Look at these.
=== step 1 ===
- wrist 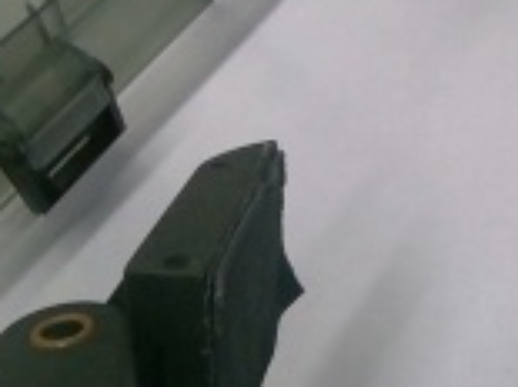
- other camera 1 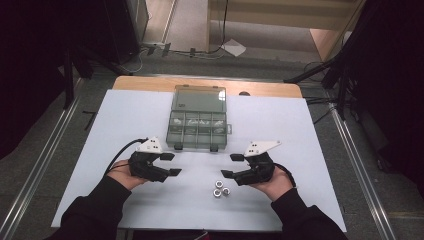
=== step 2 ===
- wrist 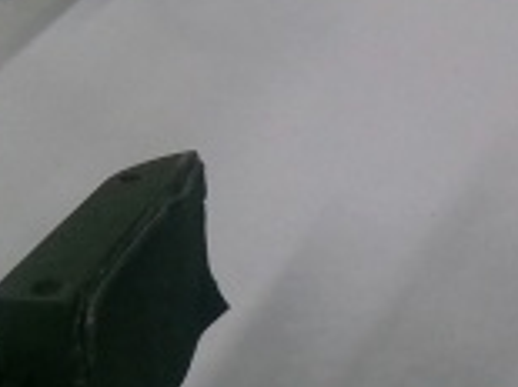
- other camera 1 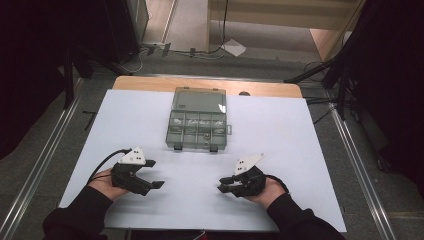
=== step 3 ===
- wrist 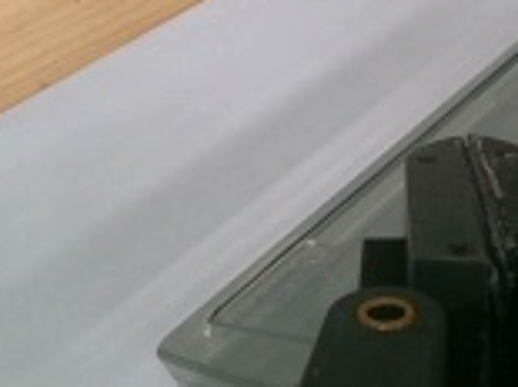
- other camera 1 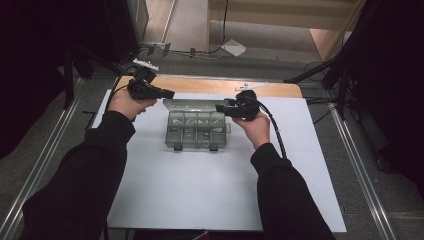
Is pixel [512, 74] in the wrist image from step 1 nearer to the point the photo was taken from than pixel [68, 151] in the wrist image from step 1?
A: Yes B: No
B
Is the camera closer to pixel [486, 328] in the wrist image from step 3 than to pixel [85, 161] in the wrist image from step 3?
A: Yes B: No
A
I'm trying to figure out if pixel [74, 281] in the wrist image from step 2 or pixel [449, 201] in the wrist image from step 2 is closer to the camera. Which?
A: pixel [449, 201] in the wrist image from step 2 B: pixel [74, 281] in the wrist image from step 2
B
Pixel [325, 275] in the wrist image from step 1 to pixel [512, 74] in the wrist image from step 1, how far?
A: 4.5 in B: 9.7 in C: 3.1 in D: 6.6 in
C
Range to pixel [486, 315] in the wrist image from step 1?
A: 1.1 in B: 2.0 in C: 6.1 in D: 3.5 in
C
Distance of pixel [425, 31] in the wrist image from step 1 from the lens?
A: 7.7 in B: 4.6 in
A
